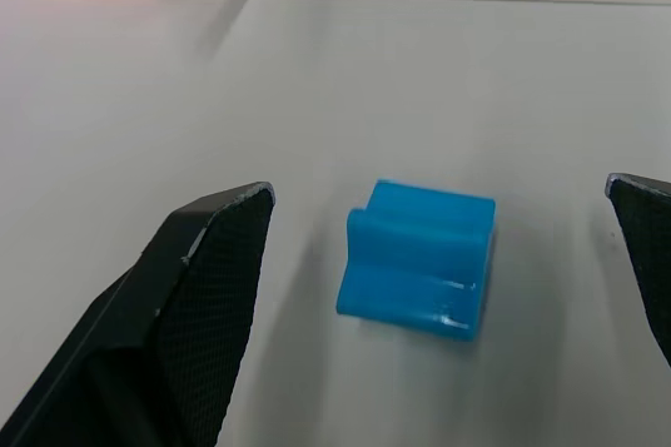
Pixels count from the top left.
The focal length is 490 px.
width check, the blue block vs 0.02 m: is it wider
yes

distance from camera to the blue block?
About 0.105 m.

